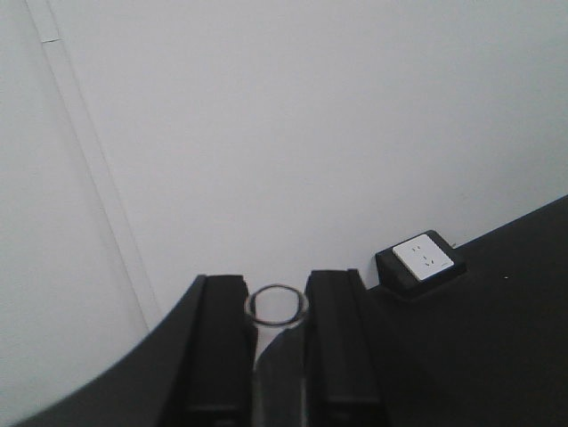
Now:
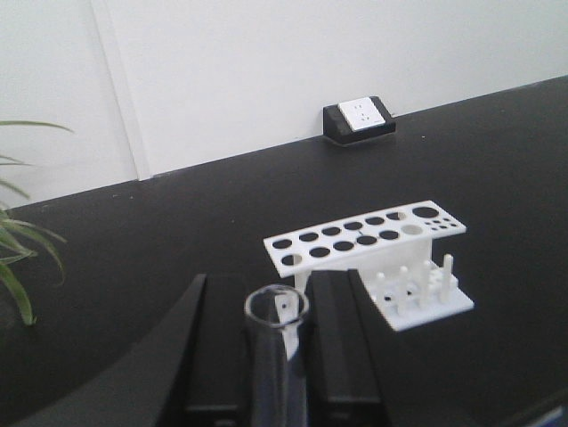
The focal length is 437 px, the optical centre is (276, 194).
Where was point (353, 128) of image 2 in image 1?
[419, 278]
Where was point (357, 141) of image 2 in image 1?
[425, 292]
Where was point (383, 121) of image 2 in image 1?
[451, 263]
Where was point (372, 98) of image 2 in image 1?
[429, 234]
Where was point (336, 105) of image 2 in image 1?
[391, 250]
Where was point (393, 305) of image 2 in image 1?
out of view
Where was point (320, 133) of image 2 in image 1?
[376, 283]
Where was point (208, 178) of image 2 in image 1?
hidden
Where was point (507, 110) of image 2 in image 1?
out of view
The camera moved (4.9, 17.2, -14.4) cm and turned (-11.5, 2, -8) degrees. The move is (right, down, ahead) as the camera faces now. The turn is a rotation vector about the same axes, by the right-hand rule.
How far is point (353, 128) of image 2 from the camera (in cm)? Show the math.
Same point in image 1: (419, 278)
Lens distortion: small
With the camera's turn undone = (419, 278) rotated by (11.5, -2, 8) degrees = (393, 206)
Parallax in y = 206 - 128 = 78 px
Pixels from centre = 206 - 194 = 12 px
Depth = (focal length * move down - pixels from centre * move ahead) / parallax = (437 * 17.2 - 12 * (-14.4)) / 78 = (7516.4 - (-172.8)) / 78 = 7689.2 / 78 = 98.6 cm
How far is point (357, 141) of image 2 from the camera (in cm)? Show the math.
Same point in image 1: (425, 292)
Lens distortion: small
With the camera's turn undone = (425, 292) rotated by (11.5, -2, 8) degrees = (396, 220)
Parallax in y = 220 - 141 = 79 px
Pixels from centre = 220 - 194 = 26 px
Depth = (focal length * move down - pixels from centre * move ahead) / parallax = (437 * 17.2 - 26 * (-14.4)) / 79 = (7516.4 - (-374.4)) / 79 = 7890.8 / 79 = 99.9 cm
